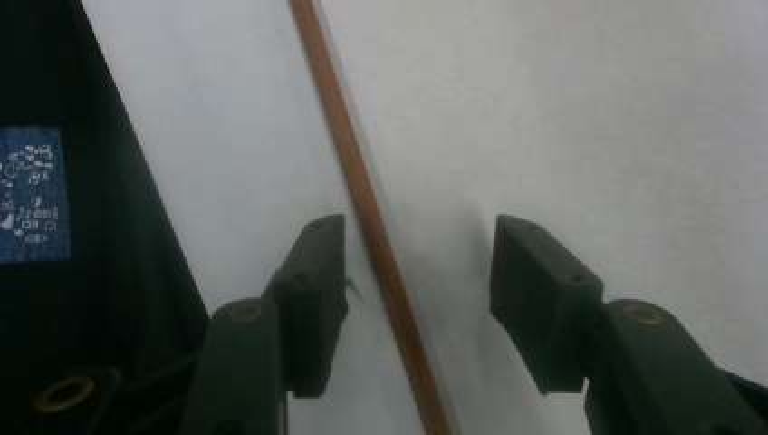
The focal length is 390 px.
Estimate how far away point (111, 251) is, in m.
0.16
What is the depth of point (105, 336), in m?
0.17
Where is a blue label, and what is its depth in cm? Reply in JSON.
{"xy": [31, 194], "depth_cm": 14.3}
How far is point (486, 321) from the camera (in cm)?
11.9
